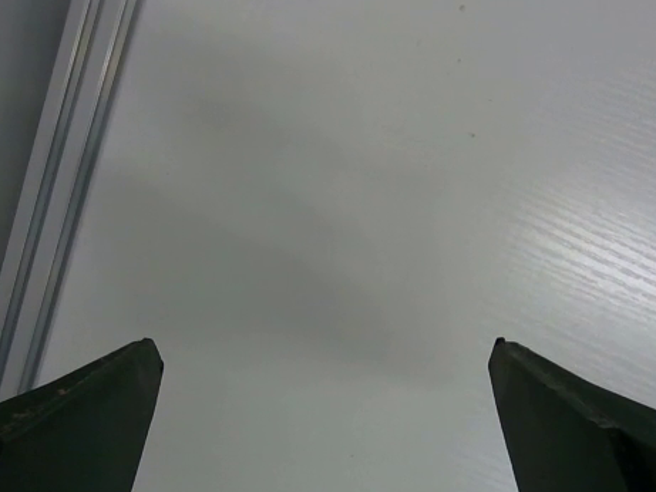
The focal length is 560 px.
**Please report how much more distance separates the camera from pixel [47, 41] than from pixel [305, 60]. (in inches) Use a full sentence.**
From the camera, pixel [47, 41] is more distant than pixel [305, 60] by 3.6 inches.

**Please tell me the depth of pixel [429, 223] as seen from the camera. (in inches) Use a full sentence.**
The camera sees pixel [429, 223] at a depth of 9.8 inches.

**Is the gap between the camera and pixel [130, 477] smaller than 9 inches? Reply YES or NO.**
YES.

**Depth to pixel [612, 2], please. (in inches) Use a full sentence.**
The camera's distance to pixel [612, 2] comes out to 8.9 inches.

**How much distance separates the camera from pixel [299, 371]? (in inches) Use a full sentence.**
Pixel [299, 371] has a depth from the camera of 10.5 inches.

